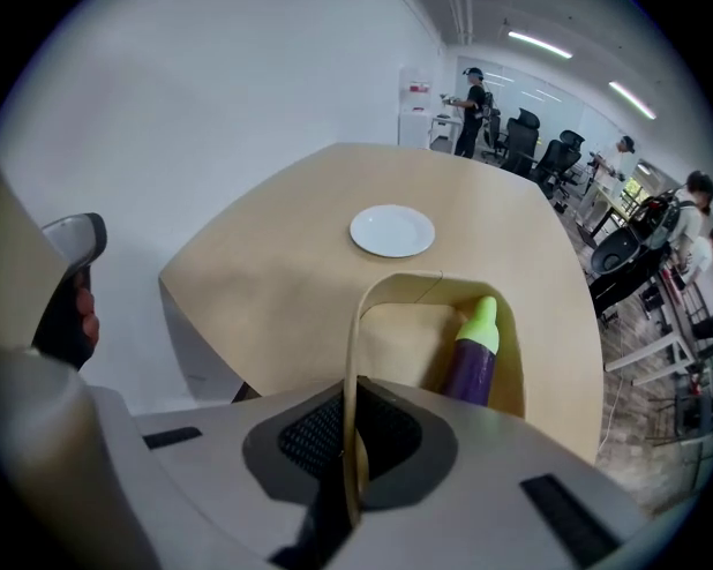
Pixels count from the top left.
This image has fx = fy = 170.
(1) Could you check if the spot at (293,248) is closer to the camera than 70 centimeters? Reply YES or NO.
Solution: YES.
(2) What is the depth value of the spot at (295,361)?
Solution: 19.3 centimeters.
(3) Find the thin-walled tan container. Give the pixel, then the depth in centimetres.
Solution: (388,334), 16.7 centimeters
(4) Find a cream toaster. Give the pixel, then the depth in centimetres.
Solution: Not in this picture.
